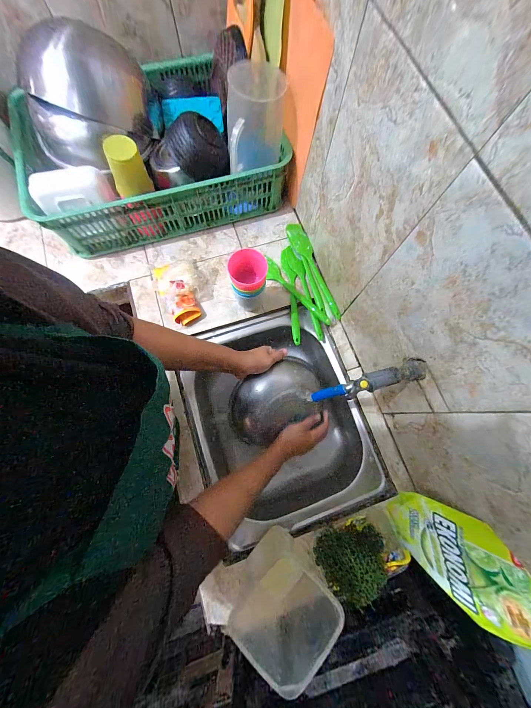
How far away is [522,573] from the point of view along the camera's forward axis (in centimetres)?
31.7

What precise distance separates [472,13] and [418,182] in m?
0.12

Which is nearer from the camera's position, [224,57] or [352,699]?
[352,699]

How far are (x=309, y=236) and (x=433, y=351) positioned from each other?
0.43 metres

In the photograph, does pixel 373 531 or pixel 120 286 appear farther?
pixel 120 286

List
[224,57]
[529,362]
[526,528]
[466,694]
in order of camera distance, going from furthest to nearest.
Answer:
[224,57]
[466,694]
[526,528]
[529,362]

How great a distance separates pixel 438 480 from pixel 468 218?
0.43 m

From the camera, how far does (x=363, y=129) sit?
1.158 feet

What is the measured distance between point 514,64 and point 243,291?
404mm

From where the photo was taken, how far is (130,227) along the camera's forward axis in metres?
0.59

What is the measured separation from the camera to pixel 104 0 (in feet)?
1.62

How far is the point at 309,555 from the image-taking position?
478mm

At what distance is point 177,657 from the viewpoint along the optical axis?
43.5 cm

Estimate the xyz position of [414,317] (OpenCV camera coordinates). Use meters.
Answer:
(0.227, -0.055, 0.366)

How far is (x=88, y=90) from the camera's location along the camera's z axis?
48.7cm

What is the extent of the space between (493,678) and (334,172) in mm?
1011

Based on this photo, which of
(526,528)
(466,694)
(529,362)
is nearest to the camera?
(529,362)

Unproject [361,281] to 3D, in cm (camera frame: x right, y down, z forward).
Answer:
(18.9, -14.2, 47.4)

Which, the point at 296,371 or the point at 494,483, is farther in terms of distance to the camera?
the point at 296,371

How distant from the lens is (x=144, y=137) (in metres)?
0.55

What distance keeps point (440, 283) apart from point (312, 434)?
364 millimetres

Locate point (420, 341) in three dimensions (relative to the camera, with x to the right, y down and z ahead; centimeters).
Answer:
(24.1, -2.0, 37.4)

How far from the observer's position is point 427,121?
10.32 inches
